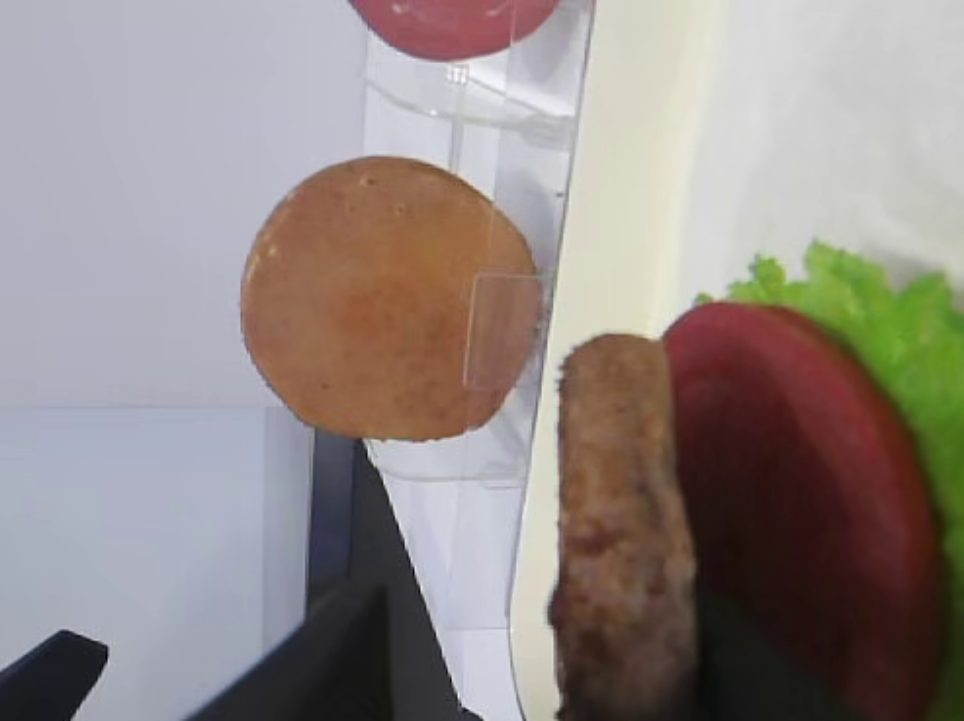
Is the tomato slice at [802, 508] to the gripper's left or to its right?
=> right
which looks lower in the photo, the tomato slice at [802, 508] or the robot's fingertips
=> The robot's fingertips.
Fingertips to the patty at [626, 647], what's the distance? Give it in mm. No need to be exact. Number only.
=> 24
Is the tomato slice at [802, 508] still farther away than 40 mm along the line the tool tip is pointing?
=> Nope.
